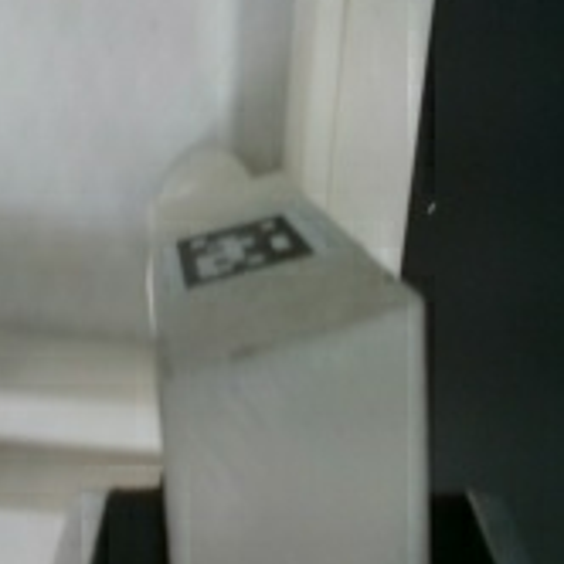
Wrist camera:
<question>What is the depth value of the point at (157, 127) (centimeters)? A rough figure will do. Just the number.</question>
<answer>14</answer>
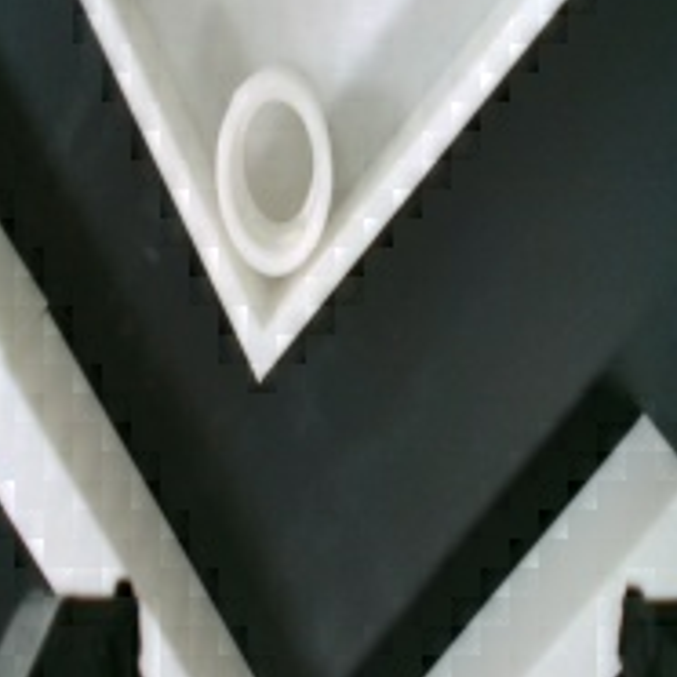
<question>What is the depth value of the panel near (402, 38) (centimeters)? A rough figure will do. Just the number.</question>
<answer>18</answer>
